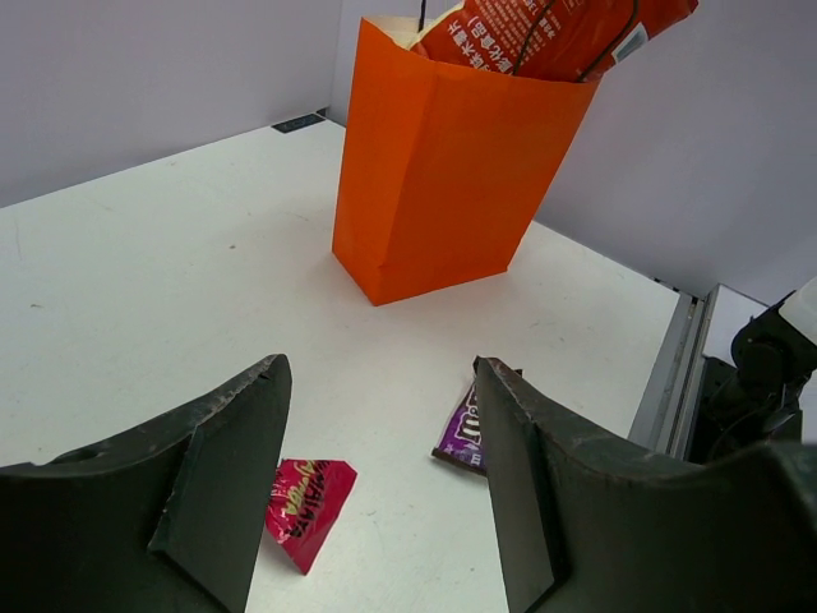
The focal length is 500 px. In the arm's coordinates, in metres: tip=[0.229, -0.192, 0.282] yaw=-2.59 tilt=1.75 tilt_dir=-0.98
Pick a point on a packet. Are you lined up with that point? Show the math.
Packet: pixel (310, 491)
Spot straight below the gripper: below the picture
Error right in the picture ≈ -0.017 m
Error up in the picture ≈ 0.094 m
Picture right, in the arm's axes = (cos(yaw), sin(yaw)) = (cos(-2.59), sin(-2.59)) = (-0.852, -0.524)
Picture up, in the arm's axes = (-sin(yaw), cos(yaw)) = (0.524, -0.852)
Move = error right · picture right + error up · picture up = -0.017 · (-0.852, -0.524) + 0.094 · (0.524, -0.852) = (0.064, -0.071) m
New position = tip + move = (0.229, -0.192) + (0.064, -0.071) = (0.293, -0.263) m
Distance to move = √(0.064² + (-0.071)²) = 0.096 m
Lined up (within 0.02 m)? 0.096 ≥ 0.02, so no
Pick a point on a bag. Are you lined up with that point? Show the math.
Bag: pixel (455, 150)
Spot straight below the gripper: below the picture
Error right in the picture ≈ 0.068 m
Error up in the picture ≈ 0.355 m
Picture right, in the arm's axes = (cos(yaw), sin(yaw)) = (cos(-2.59), sin(-2.59)) = (-0.852, -0.524)
Picture up, in the arm's axes = (-sin(yaw), cos(yaw)) = (0.524, -0.852)
Move = error right · picture right + error up · picture up = 0.068 · (-0.852, -0.524) + 0.355 · (0.524, -0.852) = (0.128, -0.338) m
New position = tip + move = (0.229, -0.192) + (0.128, -0.338) = (0.357, -0.530) m
Distance to move = √(0.128² + (-0.338)²) = 0.361 m
Lined up (within 0.02 m)? 0.361 ≥ 0.02, so no
